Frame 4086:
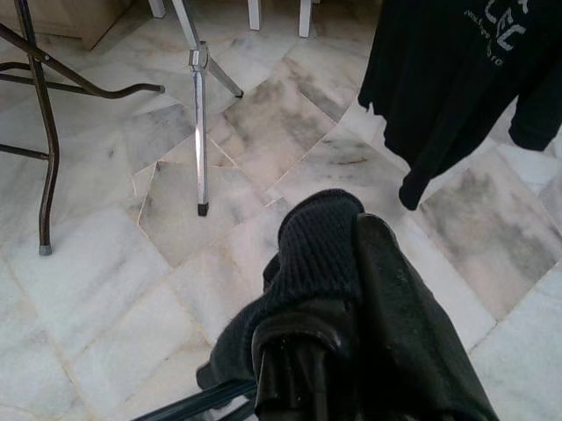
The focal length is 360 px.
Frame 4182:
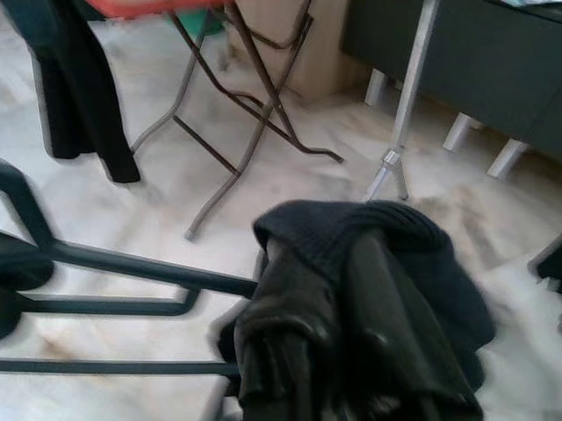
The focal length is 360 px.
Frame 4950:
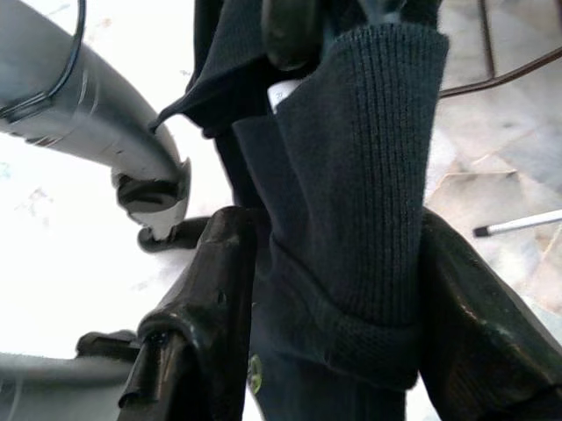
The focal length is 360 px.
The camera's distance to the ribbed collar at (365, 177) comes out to 0.06 m.
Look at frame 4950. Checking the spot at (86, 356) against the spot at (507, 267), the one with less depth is the spot at (86, 356).
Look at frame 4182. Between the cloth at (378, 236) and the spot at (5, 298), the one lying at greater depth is the spot at (5, 298).
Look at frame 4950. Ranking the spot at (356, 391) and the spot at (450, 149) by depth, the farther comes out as the spot at (450, 149).
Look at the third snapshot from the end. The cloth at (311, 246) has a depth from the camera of 0.07 m.
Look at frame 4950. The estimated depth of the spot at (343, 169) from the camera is 0.06 m.
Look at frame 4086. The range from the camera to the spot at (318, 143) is 1.06 m.
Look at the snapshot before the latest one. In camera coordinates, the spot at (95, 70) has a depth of 0.59 m.
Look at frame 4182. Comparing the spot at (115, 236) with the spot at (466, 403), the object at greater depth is the spot at (115, 236).
